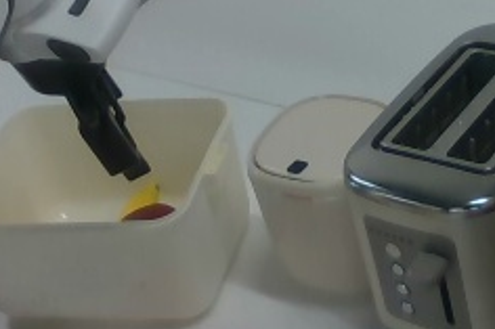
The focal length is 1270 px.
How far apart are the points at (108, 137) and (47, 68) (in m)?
0.074
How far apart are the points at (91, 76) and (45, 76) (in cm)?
3.7
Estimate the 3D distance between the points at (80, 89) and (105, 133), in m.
0.040
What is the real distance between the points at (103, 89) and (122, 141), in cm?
5.1
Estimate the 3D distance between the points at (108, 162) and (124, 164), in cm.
1.5
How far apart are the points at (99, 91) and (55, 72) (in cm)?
5.4
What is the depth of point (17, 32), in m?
0.920
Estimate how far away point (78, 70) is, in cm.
98.3
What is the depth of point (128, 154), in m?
1.015
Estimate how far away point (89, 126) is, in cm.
98.9
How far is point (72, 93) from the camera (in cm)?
99.7
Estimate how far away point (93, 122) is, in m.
0.989
